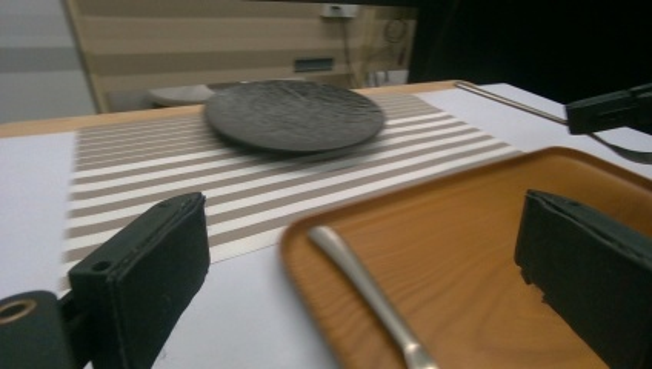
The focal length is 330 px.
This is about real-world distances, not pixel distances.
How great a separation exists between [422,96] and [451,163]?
0.736 ft

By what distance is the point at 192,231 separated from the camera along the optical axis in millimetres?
83

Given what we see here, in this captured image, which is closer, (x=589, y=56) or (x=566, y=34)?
(x=589, y=56)

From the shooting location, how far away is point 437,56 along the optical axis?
4.778 ft

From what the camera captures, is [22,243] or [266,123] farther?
[266,123]

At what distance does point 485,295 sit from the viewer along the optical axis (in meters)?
0.205

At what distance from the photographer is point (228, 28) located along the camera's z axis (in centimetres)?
131.8

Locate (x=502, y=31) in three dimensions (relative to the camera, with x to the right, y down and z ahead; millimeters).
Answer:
(738, -643, 1397)

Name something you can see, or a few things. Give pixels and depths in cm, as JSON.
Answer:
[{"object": "silver knife", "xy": [362, 283], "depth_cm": 19.9}]

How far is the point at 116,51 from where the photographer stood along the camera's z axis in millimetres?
1169

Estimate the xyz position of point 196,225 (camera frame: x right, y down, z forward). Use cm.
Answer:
(-3.3, 1.1, 8.5)

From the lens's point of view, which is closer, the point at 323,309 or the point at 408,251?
the point at 323,309

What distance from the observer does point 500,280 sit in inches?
8.54

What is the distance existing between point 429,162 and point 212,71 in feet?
4.135

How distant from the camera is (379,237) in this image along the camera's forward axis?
243mm

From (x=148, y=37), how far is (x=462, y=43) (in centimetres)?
126.6

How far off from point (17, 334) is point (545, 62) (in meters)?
1.493

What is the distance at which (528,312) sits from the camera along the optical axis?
0.646 ft
